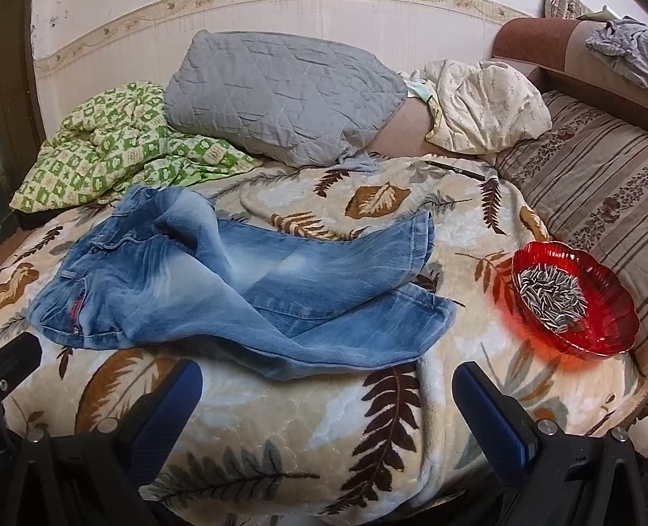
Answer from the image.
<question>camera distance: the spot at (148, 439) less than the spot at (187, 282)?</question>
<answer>Yes</answer>
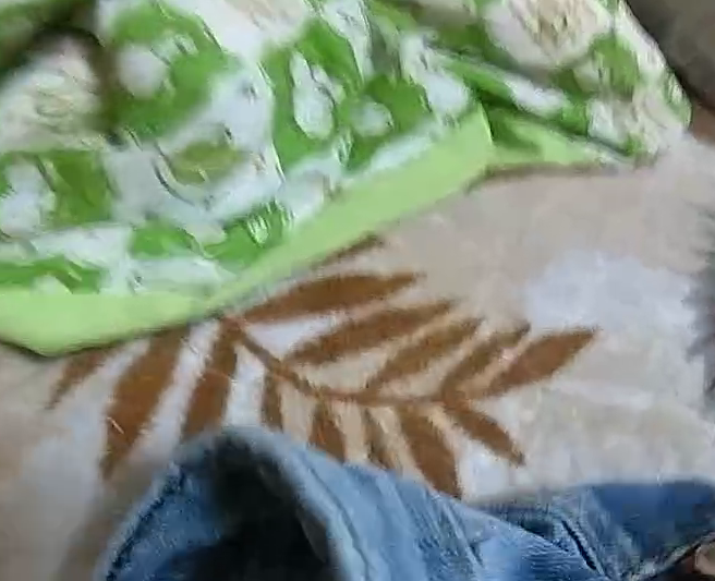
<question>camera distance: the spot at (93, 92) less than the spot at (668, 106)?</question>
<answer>Yes</answer>
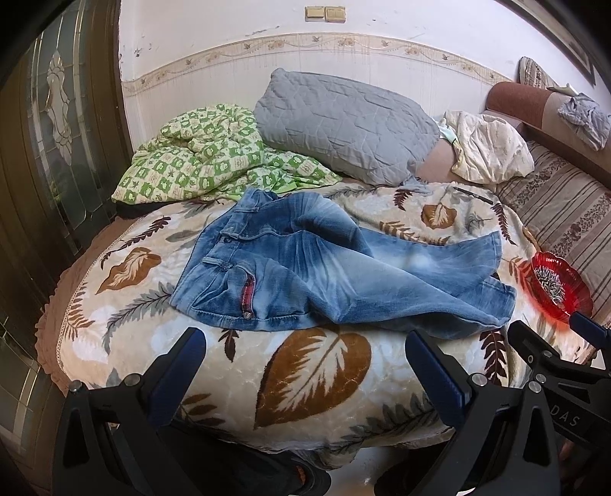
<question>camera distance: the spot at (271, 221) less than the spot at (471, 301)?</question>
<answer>No</answer>
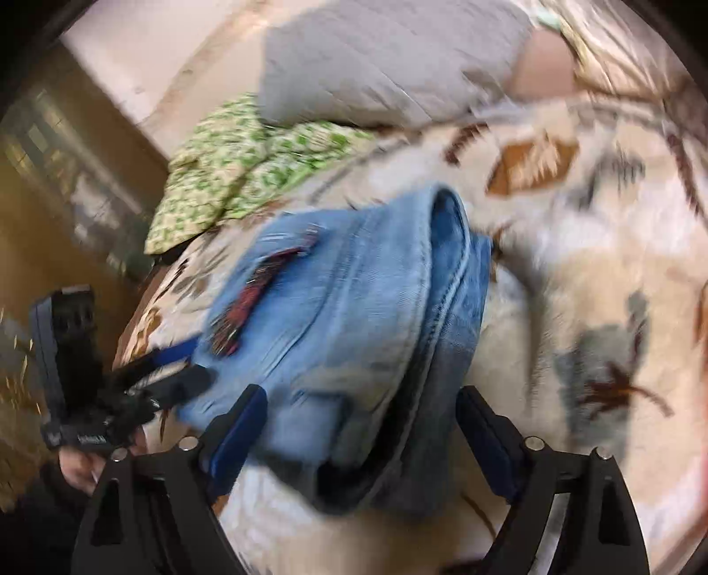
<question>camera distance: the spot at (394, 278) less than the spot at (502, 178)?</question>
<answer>Yes</answer>
